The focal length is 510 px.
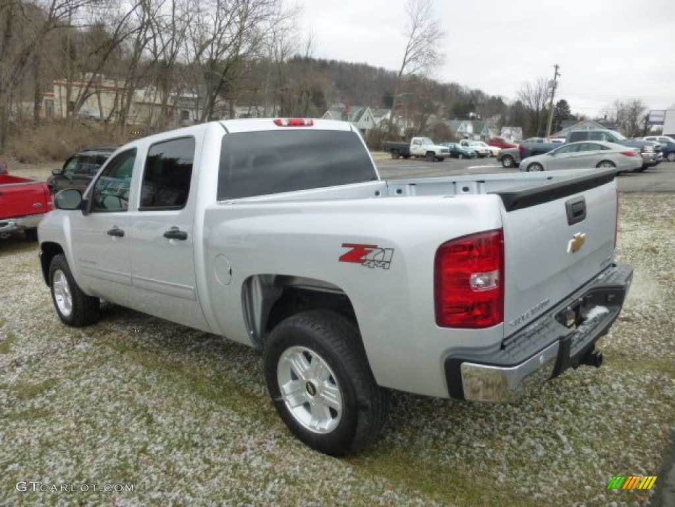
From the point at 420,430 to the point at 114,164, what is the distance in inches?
128

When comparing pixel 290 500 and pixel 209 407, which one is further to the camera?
pixel 209 407

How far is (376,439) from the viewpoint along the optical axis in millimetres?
2961

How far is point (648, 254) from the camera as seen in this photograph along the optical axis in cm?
678

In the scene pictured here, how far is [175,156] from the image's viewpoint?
11.8 feet

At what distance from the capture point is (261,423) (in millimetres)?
3227

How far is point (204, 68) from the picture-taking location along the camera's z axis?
38.7 m

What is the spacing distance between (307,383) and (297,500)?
59cm

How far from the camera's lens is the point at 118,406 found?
138 inches

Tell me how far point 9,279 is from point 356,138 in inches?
224

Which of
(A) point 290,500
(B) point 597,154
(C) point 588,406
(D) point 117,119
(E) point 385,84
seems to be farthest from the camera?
(E) point 385,84

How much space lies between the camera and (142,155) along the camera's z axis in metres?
3.91

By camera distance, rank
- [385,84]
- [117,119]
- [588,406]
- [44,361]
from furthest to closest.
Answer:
1. [385,84]
2. [117,119]
3. [44,361]
4. [588,406]

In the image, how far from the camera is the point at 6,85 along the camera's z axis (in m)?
29.5

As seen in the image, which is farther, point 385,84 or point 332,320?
point 385,84

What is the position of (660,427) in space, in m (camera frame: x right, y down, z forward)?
(1.92, 1.03, 3.02)

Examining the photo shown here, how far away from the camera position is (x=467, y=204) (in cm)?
213

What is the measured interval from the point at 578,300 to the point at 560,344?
53 cm

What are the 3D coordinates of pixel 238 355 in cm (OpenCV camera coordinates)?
(-83, 86, 427)

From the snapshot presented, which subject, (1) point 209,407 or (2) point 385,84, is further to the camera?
(2) point 385,84

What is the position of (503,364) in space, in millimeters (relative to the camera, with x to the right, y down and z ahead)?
(702, 470, 2152)

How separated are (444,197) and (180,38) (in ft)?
130

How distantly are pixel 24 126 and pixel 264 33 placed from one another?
701 inches
